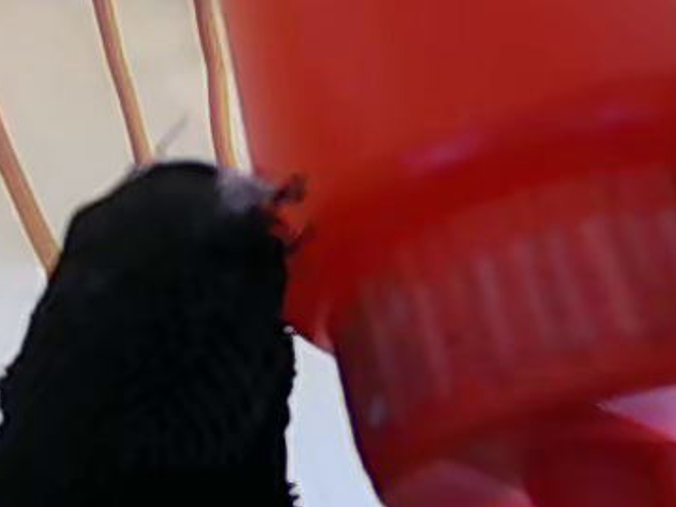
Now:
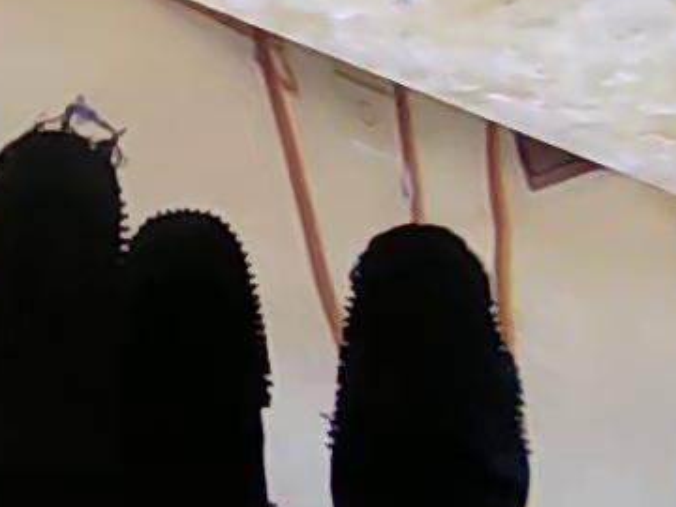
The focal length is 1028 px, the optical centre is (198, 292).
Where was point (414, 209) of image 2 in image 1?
[106, 49]
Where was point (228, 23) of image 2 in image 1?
out of view
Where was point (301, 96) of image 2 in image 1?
out of view
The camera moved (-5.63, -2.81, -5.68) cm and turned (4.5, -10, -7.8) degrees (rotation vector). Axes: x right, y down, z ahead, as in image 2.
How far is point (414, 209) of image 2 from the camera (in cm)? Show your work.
Same point in image 1: (106, 49)
Lens distortion: small
Corrected for the turn = (106, 49) rotated by (-4.5, 10, 7.8) degrees = (313, 134)
Parallax in x = 313 - 414 = -101 px
Pixels from centre = 313 - 198 = 115 px
Depth = (focal length * move right - pixels from centre * move ahead) / parallax = (1028 * (-5.63) - 115 * (-5.68)) / (-101) = (-5787.64 - (-653.2)) / (-101) = -5134.44 / (-101) = 50.8 cm
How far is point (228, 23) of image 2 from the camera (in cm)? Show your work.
Same point in image 1: out of view, so can't triangulate
Estimated depth ≈ 46.6 cm
